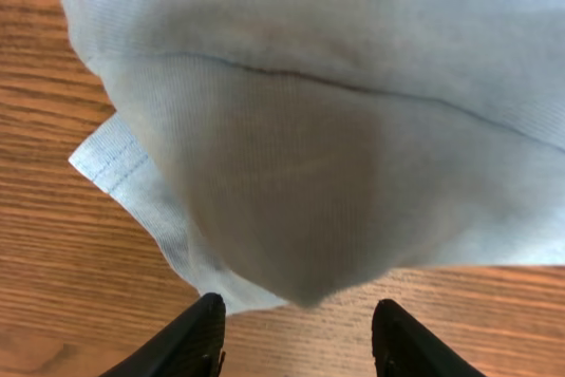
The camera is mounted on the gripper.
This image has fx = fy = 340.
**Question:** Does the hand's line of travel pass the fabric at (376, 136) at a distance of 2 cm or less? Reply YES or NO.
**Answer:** NO

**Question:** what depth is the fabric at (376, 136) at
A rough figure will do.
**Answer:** 9 cm

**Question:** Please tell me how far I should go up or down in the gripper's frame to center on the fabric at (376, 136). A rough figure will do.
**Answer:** up 4 cm

